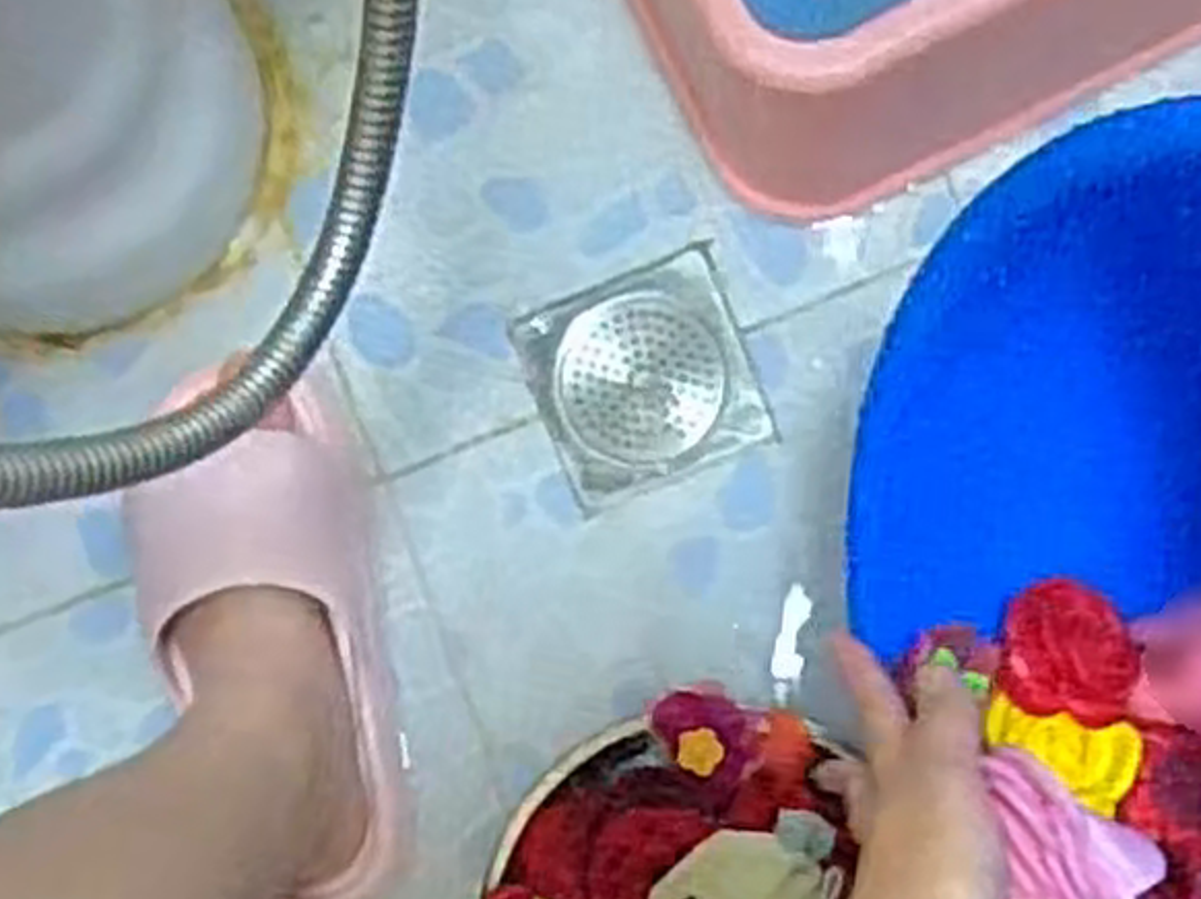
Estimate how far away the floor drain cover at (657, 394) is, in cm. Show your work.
Opposite edges: (542, 420), (742, 337)
Real size ≈ 10.2 cm
Apparent size = √((742 − 542)² + (420 − 337)²) = 217 px
Focal length ≈ 1540 px
Depth = focal length × real size / apparent size = 1540 × 10.2 / 217 = 72.4 cm
